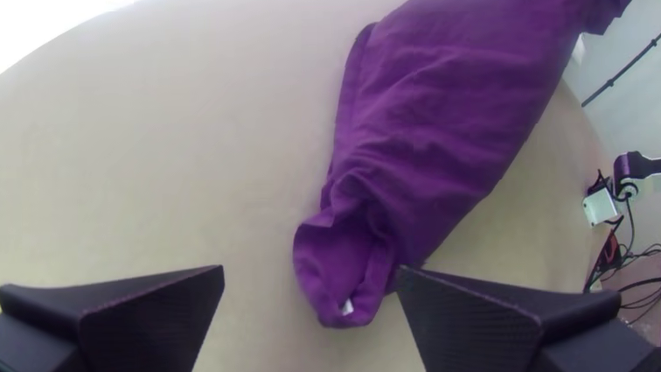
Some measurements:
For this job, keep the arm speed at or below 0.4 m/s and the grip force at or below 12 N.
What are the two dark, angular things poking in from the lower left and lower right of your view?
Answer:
They are the fingers of my gripper.
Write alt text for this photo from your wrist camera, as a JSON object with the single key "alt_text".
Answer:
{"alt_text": "A crumpled purple cloth lies on a pale surface between two dark gripper fingers, with cables off to the right."}
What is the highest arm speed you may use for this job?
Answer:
The highest arm speed I may use is 0.4 m/s.
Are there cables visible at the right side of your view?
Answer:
Yes, there are.
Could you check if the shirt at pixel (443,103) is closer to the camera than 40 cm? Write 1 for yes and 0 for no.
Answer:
1
